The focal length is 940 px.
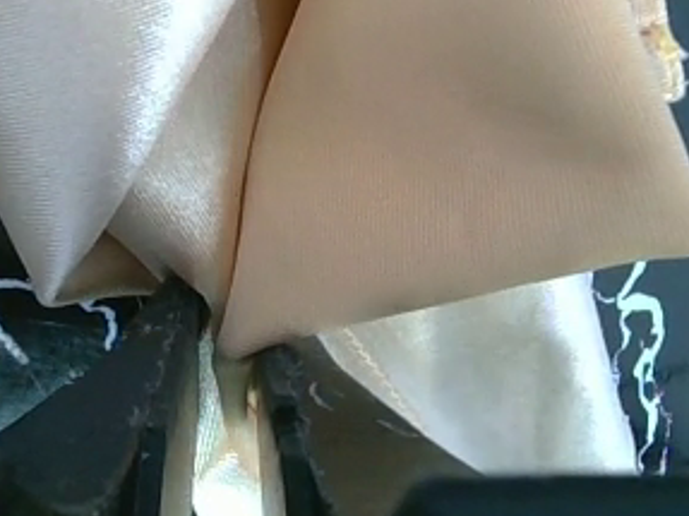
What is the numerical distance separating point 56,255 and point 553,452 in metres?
0.120

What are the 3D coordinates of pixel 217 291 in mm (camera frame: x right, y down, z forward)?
(-19, 5, 138)

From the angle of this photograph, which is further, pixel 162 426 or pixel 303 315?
pixel 303 315

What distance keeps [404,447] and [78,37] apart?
0.062 m

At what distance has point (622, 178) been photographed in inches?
5.02

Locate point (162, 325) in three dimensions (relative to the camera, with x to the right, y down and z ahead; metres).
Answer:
(-0.024, 0.009, 0.121)

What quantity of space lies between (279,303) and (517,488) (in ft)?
0.329

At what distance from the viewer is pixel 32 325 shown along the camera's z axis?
5.37 inches

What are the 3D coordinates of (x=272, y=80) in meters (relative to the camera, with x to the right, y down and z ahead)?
(-0.010, -0.025, 0.131)

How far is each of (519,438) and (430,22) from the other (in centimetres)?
10.0

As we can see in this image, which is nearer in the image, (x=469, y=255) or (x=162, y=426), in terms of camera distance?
(x=162, y=426)

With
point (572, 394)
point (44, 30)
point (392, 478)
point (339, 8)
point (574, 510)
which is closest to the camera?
point (574, 510)

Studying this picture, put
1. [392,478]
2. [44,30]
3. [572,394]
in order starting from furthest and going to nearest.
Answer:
1. [572,394]
2. [44,30]
3. [392,478]

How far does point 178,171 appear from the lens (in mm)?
129

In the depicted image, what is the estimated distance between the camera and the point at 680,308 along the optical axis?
10.06 inches

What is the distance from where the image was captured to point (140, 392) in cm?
9.8

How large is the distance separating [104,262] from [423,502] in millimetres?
101

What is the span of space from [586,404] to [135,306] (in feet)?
0.341

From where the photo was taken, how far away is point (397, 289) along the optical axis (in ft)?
0.436

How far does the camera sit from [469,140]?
5.09 inches

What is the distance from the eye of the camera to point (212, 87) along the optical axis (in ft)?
0.423

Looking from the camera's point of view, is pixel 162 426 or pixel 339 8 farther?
pixel 339 8

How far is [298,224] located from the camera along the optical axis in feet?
0.438
